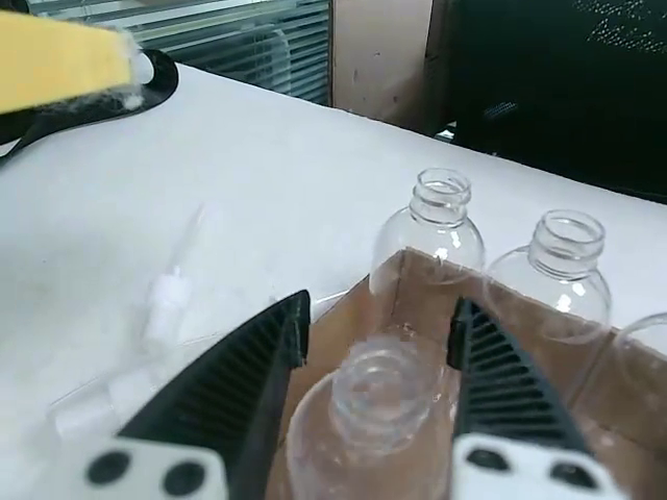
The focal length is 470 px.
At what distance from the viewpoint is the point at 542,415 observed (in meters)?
0.087

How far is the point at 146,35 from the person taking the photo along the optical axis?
0.792 m

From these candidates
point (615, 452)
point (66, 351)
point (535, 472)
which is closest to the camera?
point (535, 472)

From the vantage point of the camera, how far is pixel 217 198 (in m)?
0.387

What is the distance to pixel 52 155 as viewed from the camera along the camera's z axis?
436 millimetres

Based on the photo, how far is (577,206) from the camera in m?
0.392

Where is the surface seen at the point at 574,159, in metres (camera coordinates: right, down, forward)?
(0.269, -0.105, 0.549)

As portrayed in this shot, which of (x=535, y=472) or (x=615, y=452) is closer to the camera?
(x=535, y=472)

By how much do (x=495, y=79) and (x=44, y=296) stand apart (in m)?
0.503

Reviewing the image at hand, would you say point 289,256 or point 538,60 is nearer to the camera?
point 289,256

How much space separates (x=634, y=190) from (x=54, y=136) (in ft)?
2.023

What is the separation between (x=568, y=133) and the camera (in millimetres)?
536

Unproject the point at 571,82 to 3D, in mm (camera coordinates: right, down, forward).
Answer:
(241, -177, 499)

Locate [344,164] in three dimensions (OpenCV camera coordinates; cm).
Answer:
(0.1, -8.3, 44.9)

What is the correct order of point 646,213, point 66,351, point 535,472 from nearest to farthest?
point 535,472 → point 66,351 → point 646,213

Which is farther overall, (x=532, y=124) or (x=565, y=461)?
(x=532, y=124)

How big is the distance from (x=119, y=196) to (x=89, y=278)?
0.350ft

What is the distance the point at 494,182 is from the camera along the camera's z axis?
42.2 cm

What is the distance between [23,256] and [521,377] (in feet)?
1.077

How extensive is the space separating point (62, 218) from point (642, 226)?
44.4 cm

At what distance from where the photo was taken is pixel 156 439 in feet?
0.274

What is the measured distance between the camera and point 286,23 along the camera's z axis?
1.013m

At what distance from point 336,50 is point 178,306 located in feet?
3.151
